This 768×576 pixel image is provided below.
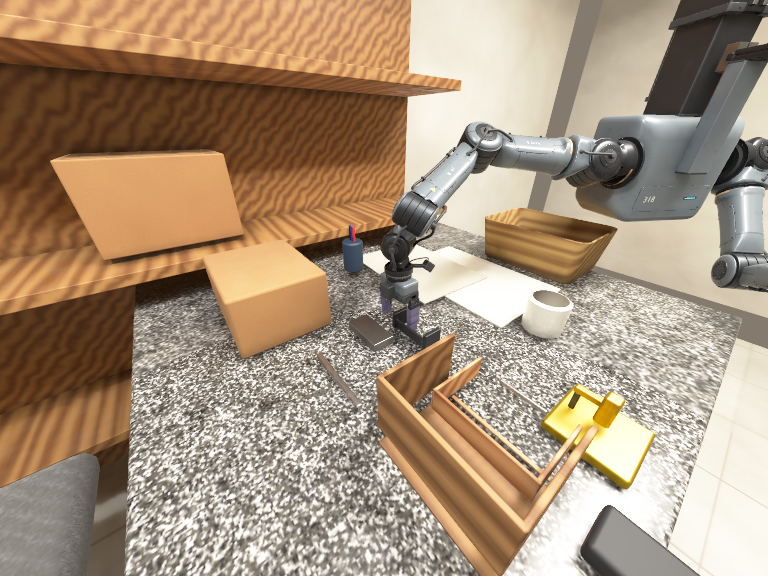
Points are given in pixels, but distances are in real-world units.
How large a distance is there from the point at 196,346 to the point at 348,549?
0.56m

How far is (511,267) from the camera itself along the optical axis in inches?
42.18

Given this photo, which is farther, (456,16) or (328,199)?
(456,16)

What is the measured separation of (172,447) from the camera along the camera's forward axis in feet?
1.52

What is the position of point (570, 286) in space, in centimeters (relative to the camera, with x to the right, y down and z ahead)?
(63.4, -0.5, 94.3)

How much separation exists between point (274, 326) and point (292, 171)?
79.7 cm

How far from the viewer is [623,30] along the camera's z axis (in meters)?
2.39

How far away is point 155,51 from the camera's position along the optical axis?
0.60 m

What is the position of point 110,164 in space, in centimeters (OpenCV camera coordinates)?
(-67.8, -30.6, 68.8)

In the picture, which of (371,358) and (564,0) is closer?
(371,358)

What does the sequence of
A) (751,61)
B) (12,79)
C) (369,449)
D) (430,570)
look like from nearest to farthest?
(430,570), (369,449), (751,61), (12,79)

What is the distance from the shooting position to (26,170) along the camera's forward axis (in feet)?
2.49

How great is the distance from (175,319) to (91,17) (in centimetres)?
81.6

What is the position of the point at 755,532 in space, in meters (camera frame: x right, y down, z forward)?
(1.396, 0.919, 1.043)

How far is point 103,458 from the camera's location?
1.17m

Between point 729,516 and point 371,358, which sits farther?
point 729,516

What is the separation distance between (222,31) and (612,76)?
3.27m

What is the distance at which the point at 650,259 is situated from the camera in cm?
269.6

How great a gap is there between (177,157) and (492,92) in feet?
6.66

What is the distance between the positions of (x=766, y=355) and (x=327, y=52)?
10.502 feet

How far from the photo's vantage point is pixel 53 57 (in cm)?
61.9

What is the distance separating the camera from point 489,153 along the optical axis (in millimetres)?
661

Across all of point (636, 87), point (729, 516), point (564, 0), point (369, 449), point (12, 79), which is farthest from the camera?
point (636, 87)
